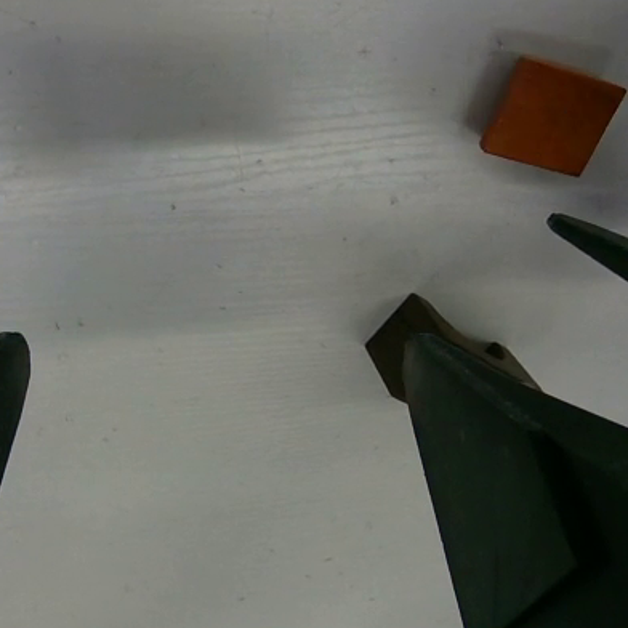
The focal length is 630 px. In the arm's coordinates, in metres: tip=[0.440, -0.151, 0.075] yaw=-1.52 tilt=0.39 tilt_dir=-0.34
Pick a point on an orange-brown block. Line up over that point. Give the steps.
Orange-brown block: at (556, 114)
Where the gripper would land: (183, 246)
Error right in the image ≈ 0.122 m
Error up in the image ≈ 0.044 m
Image right, in the arm's axes = (cos(yaw), sin(yaw)) = (cos(-1.52), sin(-1.52)) = (0.051, -0.999)
Image up, in the arm's axes = (-sin(yaw), cos(yaw)) = (0.999, 0.051)
Move = error right * image right + error up * image up = 0.122 * (0.051, -0.999) + 0.044 * (0.999, 0.051) = (0.050, -0.120) m
Goal = tip + move = (0.440, -0.151) + (0.050, -0.120) = (0.490, -0.271) m
Distance to move = sqrt(0.050^2 + (-0.120)^2) = 0.130 m
Lined up before moving (within 0.02 m)? 0.130 >= 0.02, so no
